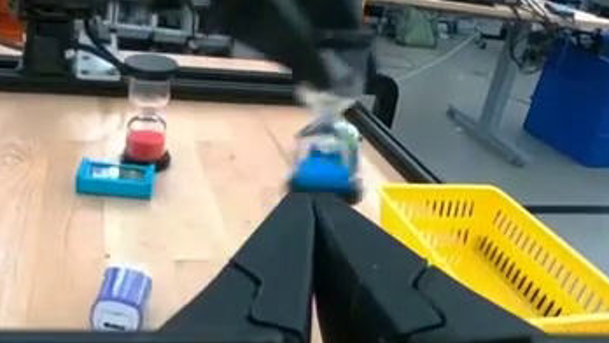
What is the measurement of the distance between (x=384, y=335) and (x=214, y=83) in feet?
2.177

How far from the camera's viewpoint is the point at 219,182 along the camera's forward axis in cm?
52.0

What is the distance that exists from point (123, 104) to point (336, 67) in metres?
0.397

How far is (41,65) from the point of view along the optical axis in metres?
0.611

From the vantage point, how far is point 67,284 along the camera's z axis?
1.195 feet

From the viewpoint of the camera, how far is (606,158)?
2.942 meters

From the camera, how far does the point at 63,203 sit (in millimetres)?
440

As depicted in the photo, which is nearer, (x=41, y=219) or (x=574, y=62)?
(x=41, y=219)

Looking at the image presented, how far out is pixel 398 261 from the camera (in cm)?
7.8

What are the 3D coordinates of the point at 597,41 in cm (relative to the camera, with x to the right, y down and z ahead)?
(138.8, -62.7, 277.8)

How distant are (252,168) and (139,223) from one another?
147 mm

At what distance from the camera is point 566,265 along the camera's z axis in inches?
16.27

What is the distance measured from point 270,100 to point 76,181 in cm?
31.3

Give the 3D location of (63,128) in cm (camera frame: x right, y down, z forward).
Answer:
(-24.3, -4.3, 55.0)

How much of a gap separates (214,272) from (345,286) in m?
0.338

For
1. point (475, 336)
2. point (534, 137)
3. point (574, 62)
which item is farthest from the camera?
point (534, 137)

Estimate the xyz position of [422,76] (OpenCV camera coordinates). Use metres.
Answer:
(0.771, -0.639, 3.805)

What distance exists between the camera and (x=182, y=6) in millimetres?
298

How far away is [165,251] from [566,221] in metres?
2.293

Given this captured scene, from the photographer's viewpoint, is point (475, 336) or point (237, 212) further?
point (237, 212)

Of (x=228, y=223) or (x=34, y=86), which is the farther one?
(x=34, y=86)

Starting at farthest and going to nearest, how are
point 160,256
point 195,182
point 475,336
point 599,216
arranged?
point 599,216, point 195,182, point 160,256, point 475,336

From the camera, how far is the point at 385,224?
17.02 inches
